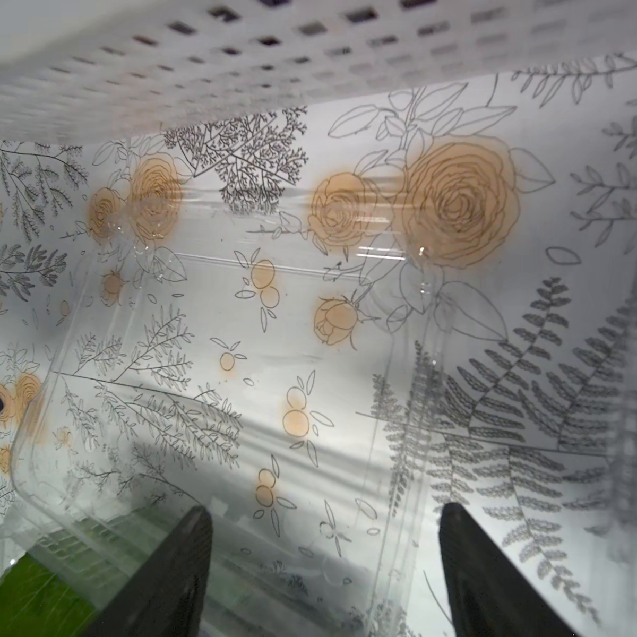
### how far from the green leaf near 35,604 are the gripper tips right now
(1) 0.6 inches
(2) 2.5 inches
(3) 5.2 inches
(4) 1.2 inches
3

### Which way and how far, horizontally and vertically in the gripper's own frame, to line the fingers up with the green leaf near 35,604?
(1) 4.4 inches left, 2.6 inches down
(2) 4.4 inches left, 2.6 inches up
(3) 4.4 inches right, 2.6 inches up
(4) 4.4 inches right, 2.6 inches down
1

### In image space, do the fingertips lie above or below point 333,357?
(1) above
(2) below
2

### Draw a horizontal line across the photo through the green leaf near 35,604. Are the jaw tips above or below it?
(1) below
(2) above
2

